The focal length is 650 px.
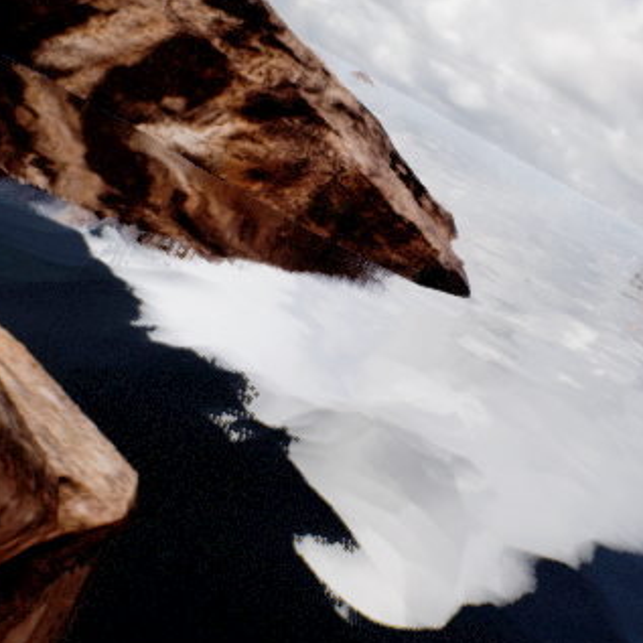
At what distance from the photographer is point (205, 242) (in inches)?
1054

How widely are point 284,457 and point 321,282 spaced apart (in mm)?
13326

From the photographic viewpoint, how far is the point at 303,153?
3626 cm

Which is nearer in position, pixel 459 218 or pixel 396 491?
pixel 396 491

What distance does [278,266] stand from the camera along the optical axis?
1110 inches

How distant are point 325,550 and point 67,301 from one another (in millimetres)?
9717

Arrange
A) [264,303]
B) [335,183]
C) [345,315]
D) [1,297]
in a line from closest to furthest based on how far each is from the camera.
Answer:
[1,297] < [264,303] < [345,315] < [335,183]

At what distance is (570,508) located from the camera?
21171 mm

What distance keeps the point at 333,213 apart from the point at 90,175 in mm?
13011

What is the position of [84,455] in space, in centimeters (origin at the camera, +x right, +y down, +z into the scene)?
(-348, 197, 1034)

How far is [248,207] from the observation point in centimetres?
3363

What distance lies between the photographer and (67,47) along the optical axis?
3768cm

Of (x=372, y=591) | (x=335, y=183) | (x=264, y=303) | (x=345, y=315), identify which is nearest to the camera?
(x=372, y=591)

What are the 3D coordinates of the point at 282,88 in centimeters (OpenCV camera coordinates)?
(-203, -1333, 3662)

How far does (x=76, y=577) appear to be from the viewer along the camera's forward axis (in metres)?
11.4

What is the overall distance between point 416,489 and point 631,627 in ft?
21.8

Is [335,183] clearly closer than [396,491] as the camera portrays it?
No

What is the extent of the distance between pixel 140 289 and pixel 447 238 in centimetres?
3457

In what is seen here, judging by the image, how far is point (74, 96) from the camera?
120ft

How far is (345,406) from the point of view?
66.2 feet

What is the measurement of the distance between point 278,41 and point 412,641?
111ft

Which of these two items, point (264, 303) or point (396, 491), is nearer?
point (396, 491)

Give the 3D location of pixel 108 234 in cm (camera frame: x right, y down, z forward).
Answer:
(-722, -309, 2327)
